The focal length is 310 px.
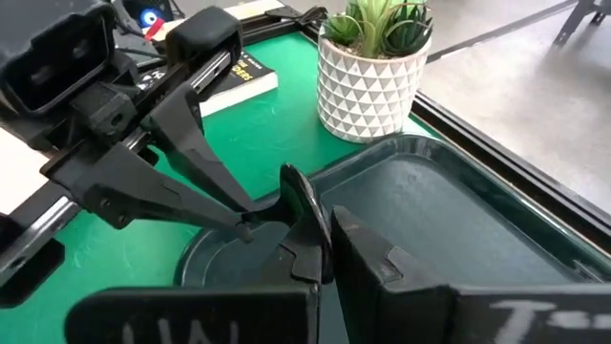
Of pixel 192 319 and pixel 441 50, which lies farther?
pixel 441 50

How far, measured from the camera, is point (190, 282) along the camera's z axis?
11.10 inches

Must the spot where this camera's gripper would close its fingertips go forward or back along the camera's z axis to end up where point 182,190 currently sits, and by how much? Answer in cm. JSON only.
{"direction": "forward", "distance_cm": 3.8}

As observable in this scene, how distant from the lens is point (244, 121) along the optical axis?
1.480 feet

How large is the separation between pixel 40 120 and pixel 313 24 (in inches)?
23.17

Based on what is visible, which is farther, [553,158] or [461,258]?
[553,158]

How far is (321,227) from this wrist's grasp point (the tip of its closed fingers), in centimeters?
2.3

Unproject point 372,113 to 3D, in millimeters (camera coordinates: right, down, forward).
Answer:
(85, -71, 383)

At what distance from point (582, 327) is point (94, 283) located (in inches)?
14.06

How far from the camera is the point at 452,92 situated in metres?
1.867

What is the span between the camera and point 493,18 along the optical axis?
99.18 inches

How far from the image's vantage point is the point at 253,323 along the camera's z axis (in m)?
0.036

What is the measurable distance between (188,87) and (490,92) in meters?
2.116

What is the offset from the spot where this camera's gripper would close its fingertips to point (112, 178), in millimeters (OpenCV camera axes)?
(-92, -15, 24)

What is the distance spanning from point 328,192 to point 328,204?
0.054 feet

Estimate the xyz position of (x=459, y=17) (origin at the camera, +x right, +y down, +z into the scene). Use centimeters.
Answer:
(129.0, -126.1, 254.6)

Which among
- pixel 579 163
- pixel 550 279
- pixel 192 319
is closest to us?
pixel 192 319

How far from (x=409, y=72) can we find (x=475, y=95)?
1780 millimetres

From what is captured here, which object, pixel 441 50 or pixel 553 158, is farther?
pixel 441 50

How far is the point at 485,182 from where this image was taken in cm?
34.7

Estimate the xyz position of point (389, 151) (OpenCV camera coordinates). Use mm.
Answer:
(108, -25, 393)

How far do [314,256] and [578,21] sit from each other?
121.47 inches

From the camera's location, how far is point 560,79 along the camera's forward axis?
1926mm

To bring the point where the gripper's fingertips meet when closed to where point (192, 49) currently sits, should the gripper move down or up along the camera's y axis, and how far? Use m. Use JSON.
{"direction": "up", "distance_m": 0.083}

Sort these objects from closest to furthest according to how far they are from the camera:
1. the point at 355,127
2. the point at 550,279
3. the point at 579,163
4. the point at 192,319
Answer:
the point at 192,319, the point at 550,279, the point at 355,127, the point at 579,163

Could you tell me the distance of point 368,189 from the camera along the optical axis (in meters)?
0.364

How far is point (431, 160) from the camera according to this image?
1.278 ft
